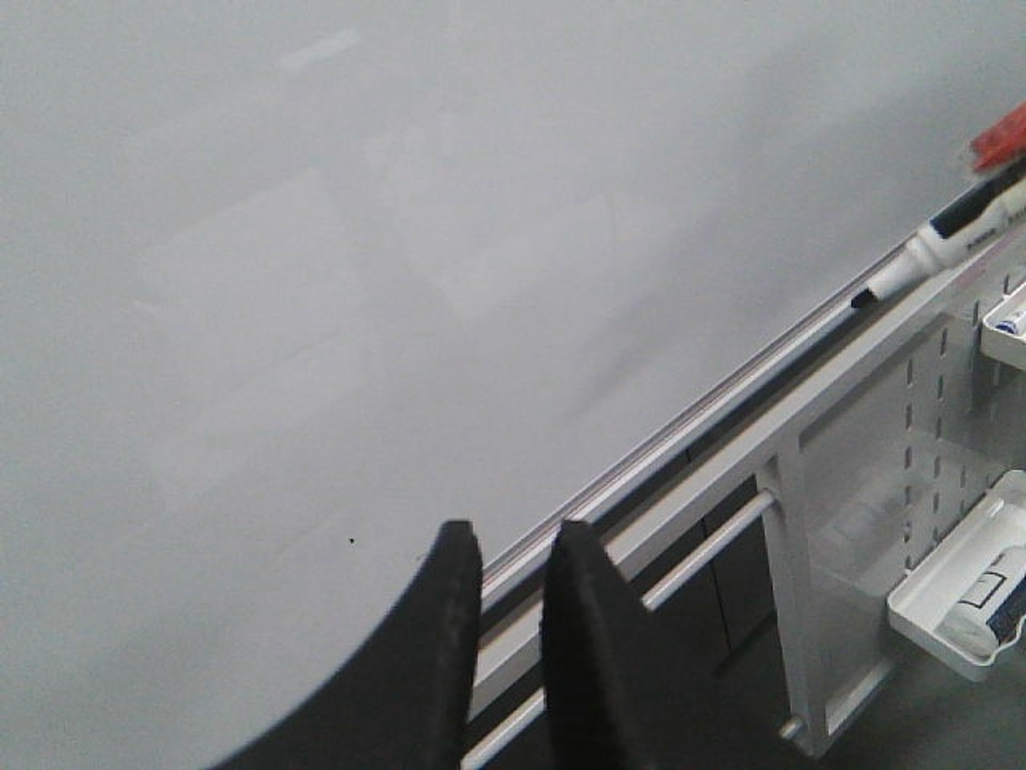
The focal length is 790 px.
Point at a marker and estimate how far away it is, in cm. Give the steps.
Pixel: (991, 207)
Edge pixels: (930, 220), (960, 262)
Apparent span = √((960 − 930)² + (262 − 220)²) = 52 px
Actual span ≈ 1.4 cm
Depth = focal length × actual span / apparent span = 790 × 1.4 / 52 = 21.3 cm
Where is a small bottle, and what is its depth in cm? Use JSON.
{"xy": [981, 621], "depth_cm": 61.0}
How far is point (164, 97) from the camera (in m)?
0.22
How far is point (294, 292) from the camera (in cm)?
25.9
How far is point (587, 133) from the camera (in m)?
0.30
